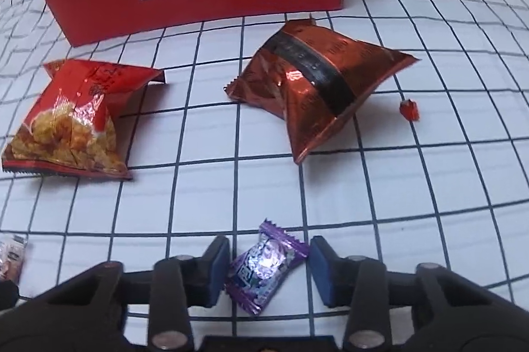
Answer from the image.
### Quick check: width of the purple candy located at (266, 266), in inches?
0.9 in.

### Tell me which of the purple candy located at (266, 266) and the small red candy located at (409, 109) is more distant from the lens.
The small red candy.

